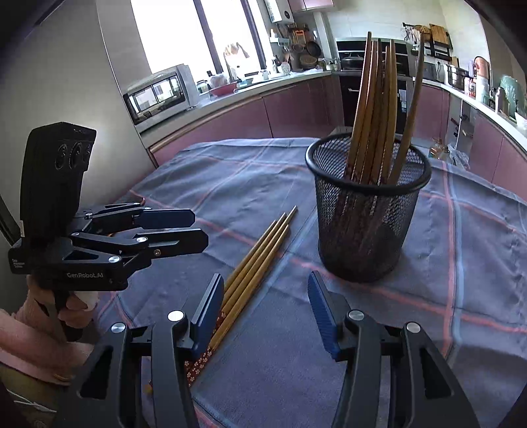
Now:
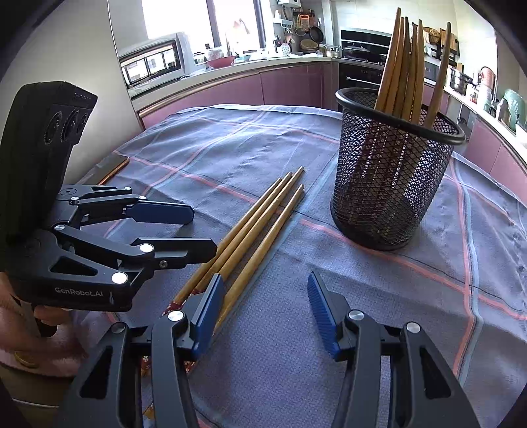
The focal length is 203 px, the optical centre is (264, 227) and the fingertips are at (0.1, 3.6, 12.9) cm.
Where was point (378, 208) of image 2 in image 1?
[355, 247]
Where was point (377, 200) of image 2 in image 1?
[353, 240]
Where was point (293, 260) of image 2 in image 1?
[283, 295]
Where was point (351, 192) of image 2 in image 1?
[331, 234]
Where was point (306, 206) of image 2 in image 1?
[297, 246]
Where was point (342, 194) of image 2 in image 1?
[325, 236]
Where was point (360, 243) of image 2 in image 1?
[342, 277]
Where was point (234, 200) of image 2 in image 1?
[236, 244]
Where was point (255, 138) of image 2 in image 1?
[255, 179]
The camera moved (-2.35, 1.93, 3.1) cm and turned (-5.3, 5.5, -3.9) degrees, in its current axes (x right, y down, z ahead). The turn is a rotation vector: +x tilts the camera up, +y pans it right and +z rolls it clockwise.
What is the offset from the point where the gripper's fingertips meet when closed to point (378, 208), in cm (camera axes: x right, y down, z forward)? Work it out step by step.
In image 1: (355, 247)
Lens distortion: too large to triangulate
Depth ≈ 11.4 cm
Right of the camera ≈ 7.3 cm
Down from the camera ≈ -1.3 cm
From the fingertips = (right, down, depth) − fingertips = (7.3, -1.3, 11.4) − (0.1, 3.6, 12.9) = (7.2, -4.9, -1.5) cm
Between the fingers? no
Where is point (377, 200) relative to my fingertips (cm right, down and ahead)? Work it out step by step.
In image 1: (353, 240)
Lens distortion: too large to triangulate
Depth ≈ 11.1 cm
Right of the camera ≈ 7.0 cm
Down from the camera ≈ -1.7 cm
From the fingertips = (right, down, depth) − fingertips = (7.0, -1.7, 11.1) − (0.1, 3.6, 12.9) = (6.9, -5.3, -1.8) cm
Between the fingers? no
